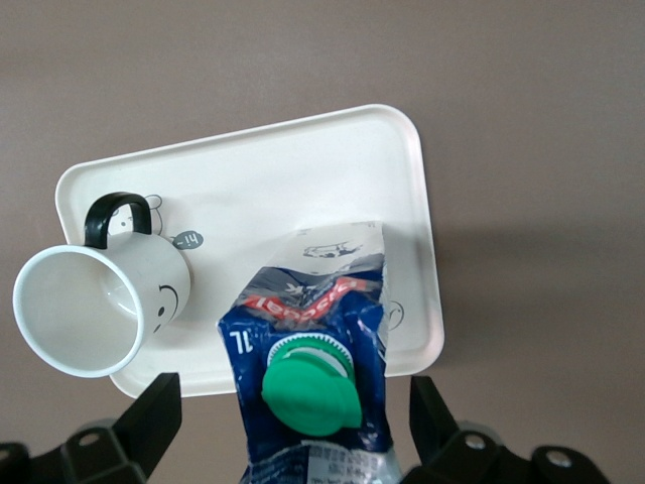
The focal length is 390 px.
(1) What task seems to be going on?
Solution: Gripping or moving a carton.
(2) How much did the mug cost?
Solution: Can't tell from the photo.
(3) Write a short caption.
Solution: A gripper reaches around a blue carton with a green cap, beside a white mug and tray.
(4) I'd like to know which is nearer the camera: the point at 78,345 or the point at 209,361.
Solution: the point at 78,345
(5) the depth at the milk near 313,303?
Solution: 6.1 inches
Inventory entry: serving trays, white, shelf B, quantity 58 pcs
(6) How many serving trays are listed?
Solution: 58 pcs
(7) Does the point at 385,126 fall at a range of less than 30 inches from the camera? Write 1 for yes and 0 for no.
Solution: 1
